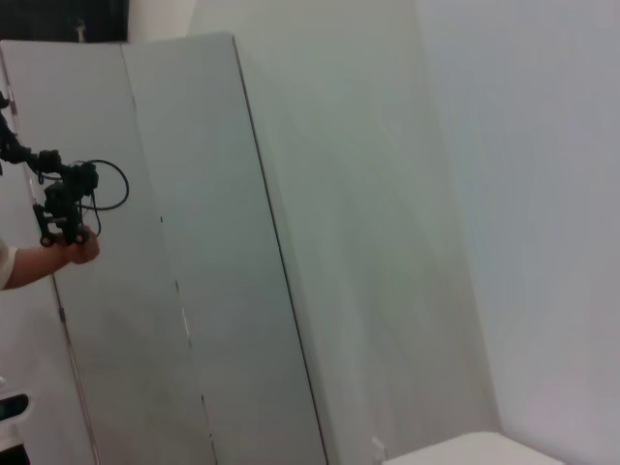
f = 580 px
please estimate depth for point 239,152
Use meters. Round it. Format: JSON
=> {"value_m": 1.8}
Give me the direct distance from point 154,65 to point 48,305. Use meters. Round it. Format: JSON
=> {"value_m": 0.8}
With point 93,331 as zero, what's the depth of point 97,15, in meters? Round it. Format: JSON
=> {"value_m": 2.7}
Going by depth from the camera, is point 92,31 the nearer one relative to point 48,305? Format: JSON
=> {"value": false}
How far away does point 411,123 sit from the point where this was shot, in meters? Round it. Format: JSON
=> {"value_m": 0.9}
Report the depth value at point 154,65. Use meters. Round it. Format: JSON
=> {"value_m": 1.8}
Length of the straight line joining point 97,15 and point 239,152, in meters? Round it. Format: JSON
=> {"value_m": 3.2}
